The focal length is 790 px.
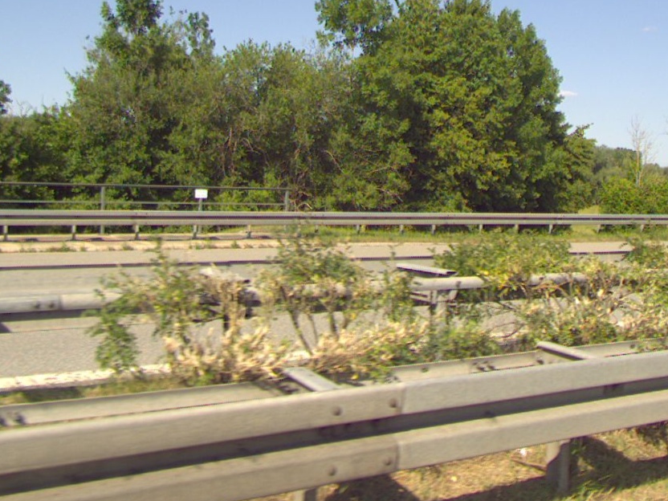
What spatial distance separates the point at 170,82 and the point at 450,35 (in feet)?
47.2

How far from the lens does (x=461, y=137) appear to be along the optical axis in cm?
3638

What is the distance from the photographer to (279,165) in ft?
111

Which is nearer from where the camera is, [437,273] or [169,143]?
[437,273]

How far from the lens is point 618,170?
191ft

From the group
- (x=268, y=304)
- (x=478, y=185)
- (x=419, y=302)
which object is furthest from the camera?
(x=478, y=185)

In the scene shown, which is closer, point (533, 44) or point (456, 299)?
point (456, 299)

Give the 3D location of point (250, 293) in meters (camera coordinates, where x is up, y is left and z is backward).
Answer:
(-0.19, 0.39, -3.75)

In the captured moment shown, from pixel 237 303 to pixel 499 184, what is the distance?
3678cm

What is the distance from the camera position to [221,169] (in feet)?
109

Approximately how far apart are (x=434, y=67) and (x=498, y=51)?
10.4ft

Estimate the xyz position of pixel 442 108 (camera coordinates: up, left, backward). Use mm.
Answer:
(6428, -5095, -36826)

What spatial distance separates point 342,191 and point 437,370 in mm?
29624

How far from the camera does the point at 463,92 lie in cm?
3620

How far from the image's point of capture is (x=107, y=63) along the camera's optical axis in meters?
31.9

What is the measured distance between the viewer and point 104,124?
105 ft

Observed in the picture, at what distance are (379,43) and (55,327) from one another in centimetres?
3130

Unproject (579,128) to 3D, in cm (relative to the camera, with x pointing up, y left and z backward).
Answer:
(804, -1688, -5394)

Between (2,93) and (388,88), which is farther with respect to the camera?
(388,88)

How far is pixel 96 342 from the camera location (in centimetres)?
336

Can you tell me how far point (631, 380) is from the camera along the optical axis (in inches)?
136

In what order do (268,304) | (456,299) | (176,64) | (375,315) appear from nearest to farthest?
1. (268,304)
2. (375,315)
3. (456,299)
4. (176,64)

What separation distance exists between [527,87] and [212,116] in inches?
797
